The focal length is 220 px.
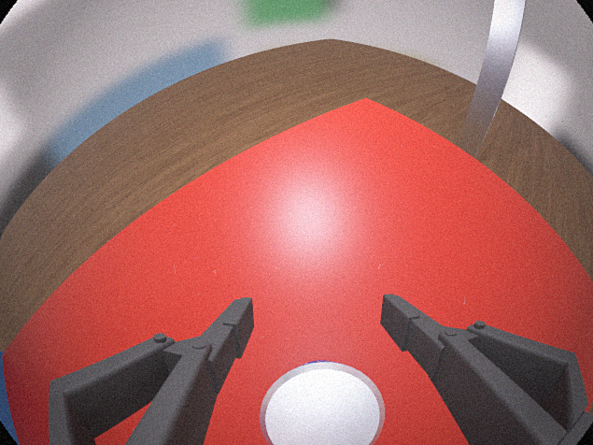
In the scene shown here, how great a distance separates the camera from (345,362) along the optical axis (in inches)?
7.59

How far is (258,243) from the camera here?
0.285 metres

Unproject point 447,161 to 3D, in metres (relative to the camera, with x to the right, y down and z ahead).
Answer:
(0.294, -0.119, 0.351)

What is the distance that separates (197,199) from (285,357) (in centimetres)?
27.4

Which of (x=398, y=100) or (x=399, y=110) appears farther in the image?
(x=398, y=100)

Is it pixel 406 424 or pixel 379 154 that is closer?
pixel 406 424

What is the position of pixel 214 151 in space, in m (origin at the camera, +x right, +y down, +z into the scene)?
(-0.600, -0.514, 1.489)

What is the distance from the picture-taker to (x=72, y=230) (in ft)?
4.008

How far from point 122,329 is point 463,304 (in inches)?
17.83

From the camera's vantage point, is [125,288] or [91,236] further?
[91,236]

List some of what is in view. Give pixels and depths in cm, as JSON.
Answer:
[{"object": "can", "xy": [322, 408], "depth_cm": 8.3}]

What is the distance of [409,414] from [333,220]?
259mm

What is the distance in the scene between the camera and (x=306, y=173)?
0.352m

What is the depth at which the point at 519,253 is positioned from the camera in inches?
8.88

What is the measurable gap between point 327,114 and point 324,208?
10.89 inches

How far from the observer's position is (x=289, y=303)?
0.775 ft

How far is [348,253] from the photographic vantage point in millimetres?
265

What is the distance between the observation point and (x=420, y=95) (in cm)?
189.8
